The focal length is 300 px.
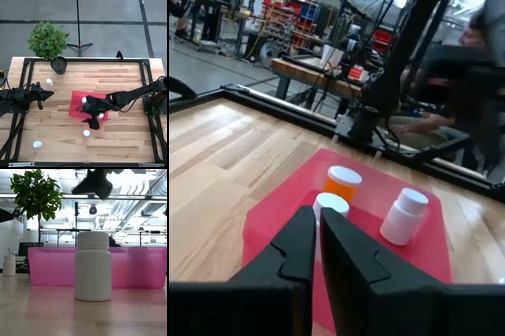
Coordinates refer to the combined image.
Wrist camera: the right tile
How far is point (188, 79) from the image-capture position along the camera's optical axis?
10.222 feet

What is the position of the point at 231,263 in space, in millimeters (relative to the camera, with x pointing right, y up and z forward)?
(-105, -95, 287)

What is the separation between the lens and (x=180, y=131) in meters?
0.495

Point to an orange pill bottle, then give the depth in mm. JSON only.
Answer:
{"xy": [344, 177], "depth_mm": 392}

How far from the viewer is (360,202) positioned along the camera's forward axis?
47.5cm

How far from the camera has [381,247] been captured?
0.078 metres

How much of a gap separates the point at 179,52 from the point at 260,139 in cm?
432.9

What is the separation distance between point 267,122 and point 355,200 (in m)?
0.322

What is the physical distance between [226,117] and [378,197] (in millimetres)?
373

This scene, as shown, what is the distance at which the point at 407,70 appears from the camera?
652mm

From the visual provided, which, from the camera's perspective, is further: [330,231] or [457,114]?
[457,114]

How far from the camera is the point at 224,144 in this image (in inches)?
20.04

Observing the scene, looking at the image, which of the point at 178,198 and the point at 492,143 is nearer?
the point at 492,143

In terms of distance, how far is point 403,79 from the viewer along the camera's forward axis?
26.26 inches

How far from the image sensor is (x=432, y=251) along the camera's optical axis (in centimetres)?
35.6

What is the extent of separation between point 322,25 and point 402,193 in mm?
3676

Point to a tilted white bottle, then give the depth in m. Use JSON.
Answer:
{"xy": [402, 214], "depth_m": 0.403}

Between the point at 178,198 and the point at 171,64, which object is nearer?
the point at 178,198

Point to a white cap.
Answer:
(332, 205)

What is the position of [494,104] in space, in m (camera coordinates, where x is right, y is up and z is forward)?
(0.130, 0.053, 0.274)
